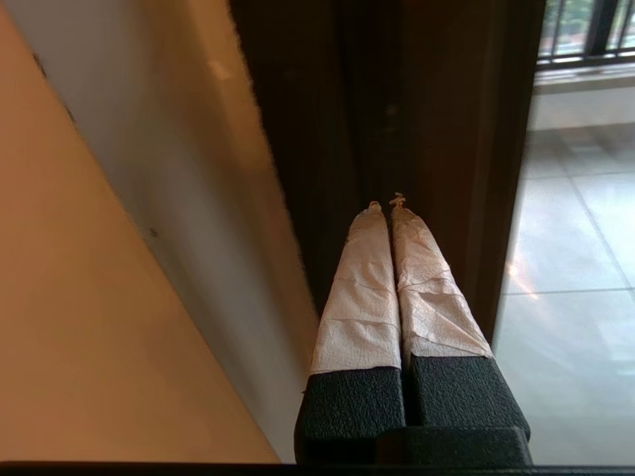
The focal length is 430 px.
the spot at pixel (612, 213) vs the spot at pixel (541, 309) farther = The spot at pixel (612, 213).
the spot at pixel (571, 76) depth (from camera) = 145 cm.
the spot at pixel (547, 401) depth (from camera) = 99 cm.
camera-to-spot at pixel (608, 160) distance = 152 cm.
